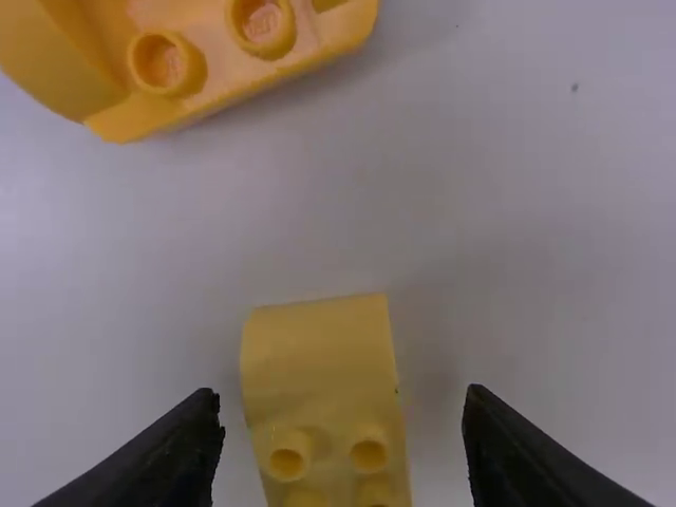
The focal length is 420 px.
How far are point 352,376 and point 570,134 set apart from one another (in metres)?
0.064

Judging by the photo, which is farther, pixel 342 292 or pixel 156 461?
pixel 342 292

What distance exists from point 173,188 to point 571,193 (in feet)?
0.271

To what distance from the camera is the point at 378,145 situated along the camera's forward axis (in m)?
0.083

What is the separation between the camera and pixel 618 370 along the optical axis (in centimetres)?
9.7

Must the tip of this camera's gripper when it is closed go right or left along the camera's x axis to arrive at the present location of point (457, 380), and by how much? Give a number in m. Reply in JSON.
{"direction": "right", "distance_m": 0.028}

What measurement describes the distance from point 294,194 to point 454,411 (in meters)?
0.065

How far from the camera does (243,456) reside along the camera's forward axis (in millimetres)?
108

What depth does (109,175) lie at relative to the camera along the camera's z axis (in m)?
0.086

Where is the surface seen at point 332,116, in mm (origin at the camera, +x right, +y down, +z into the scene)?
(-1, -28, 81)

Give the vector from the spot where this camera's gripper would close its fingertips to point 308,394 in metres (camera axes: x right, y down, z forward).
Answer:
(-0.006, -0.010, -0.019)

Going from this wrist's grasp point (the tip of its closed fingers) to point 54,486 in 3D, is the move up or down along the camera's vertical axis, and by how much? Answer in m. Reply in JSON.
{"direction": "down", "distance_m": 0.028}

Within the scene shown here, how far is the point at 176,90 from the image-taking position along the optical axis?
60 mm

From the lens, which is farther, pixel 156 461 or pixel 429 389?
pixel 429 389

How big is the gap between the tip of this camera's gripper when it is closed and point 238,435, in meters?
0.030

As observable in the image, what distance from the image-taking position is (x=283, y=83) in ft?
0.262

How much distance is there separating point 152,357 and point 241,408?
0.025m

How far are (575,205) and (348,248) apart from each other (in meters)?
0.048

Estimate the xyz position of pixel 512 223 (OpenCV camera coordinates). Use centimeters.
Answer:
(3.6, -0.7, 8.7)

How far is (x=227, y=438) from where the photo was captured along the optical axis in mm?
106

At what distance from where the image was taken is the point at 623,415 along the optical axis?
100 millimetres

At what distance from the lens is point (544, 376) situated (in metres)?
0.098

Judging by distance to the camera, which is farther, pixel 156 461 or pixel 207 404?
pixel 207 404

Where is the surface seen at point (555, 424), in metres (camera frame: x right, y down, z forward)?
(0.053, 0.041, 0.102)
